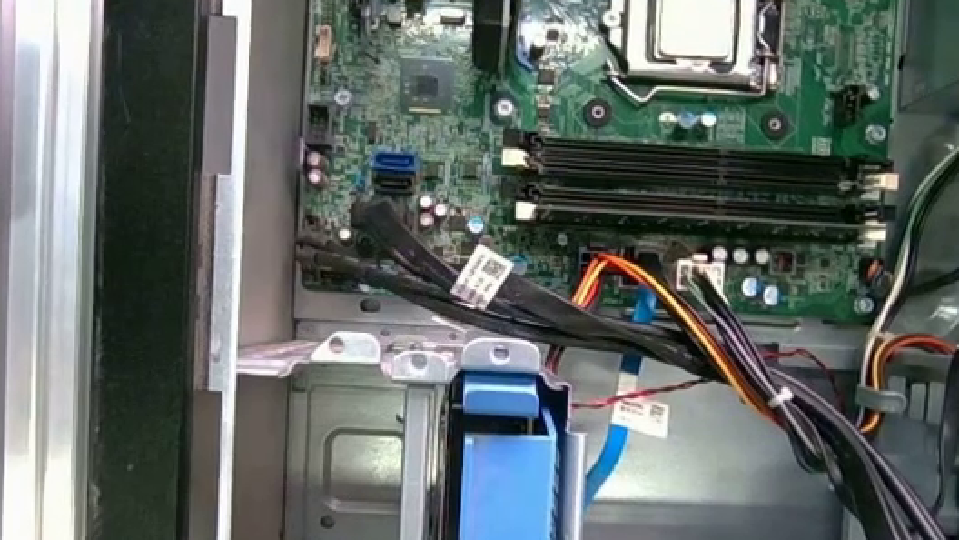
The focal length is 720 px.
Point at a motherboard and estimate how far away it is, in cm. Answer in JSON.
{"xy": [649, 79], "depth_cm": 29.4}
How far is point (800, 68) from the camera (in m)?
0.298
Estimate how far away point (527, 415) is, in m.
0.159
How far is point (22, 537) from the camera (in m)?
0.317
